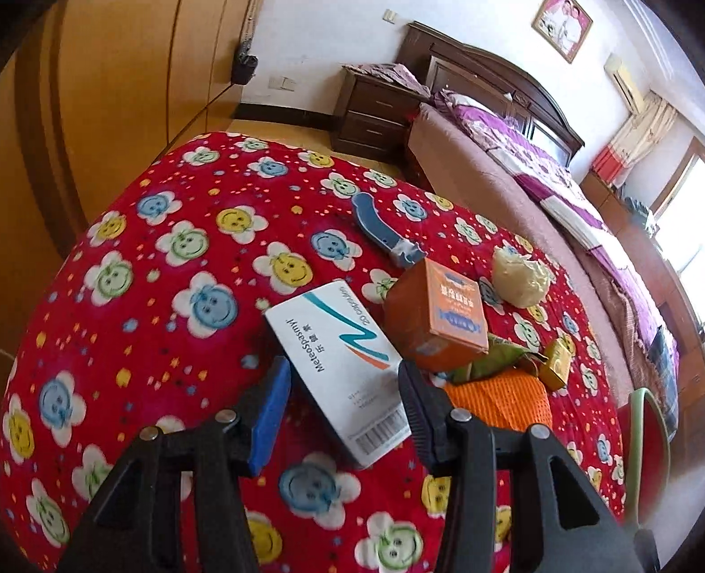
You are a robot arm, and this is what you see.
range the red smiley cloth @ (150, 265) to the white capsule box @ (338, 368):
134 millimetres
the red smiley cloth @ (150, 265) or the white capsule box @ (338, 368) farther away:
the red smiley cloth
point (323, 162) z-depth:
272 millimetres
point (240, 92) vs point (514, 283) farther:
point (240, 92)
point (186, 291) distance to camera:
141 millimetres
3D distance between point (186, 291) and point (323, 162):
200 millimetres
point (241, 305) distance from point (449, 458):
130 millimetres
